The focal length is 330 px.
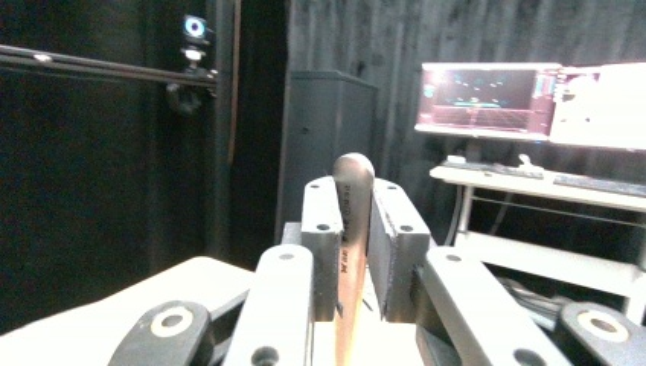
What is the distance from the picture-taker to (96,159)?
1.247 m

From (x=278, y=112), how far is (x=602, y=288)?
1622 millimetres

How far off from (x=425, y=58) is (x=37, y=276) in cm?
207.9

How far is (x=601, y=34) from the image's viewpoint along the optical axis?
60.14 inches

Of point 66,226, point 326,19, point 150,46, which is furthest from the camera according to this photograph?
point 326,19

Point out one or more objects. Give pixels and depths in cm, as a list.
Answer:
- metal utensil [352, 229]: 10.6 cm

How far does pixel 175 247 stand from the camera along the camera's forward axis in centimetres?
159.7

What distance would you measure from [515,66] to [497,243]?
33.62 inches

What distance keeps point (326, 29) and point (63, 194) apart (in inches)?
69.87

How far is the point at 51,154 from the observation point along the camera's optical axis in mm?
1127

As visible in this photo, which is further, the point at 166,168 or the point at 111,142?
the point at 166,168

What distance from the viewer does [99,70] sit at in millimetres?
1086

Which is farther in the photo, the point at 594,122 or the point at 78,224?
the point at 594,122

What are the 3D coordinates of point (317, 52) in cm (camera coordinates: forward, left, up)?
(227.1, 3.2, 89.4)

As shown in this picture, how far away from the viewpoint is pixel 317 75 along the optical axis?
61.73 inches

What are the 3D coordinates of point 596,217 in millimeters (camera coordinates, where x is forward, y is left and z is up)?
(1551, -1294, -163)

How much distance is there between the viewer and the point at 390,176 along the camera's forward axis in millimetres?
2119

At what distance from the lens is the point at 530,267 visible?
1574mm
